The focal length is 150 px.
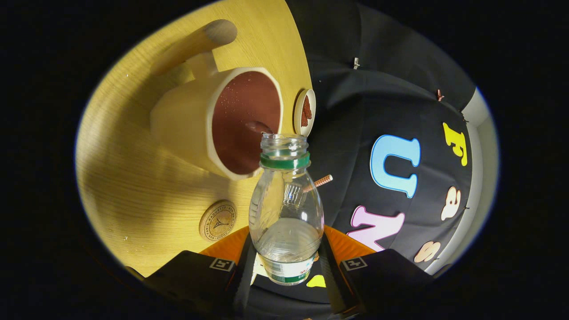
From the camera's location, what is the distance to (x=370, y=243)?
1.656 feet

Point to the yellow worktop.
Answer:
(120,178)

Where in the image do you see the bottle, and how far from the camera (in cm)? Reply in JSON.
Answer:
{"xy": [286, 209], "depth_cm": 9.1}

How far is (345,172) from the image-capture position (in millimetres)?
605

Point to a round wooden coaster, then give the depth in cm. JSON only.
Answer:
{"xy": [218, 220], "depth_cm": 19.9}

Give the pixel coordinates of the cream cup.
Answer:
(213,120)

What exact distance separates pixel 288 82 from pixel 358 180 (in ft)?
1.692

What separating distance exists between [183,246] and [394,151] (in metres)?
0.809

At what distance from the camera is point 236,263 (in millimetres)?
71

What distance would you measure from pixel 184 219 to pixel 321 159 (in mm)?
592

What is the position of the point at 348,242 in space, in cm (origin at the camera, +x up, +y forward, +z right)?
(-7.1, 9.6, 5.0)

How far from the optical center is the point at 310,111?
53.6 cm

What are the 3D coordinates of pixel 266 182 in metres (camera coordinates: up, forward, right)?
(-0.012, 0.094, -0.014)

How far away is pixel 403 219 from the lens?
48.7 cm

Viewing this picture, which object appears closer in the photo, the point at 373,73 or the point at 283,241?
the point at 283,241

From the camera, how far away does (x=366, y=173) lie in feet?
1.904

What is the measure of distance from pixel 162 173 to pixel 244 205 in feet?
0.643

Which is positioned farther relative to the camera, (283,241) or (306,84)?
(306,84)

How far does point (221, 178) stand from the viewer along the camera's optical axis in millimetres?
205

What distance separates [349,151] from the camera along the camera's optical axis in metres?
0.621

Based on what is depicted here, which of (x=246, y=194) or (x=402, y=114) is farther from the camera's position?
(x=402, y=114)
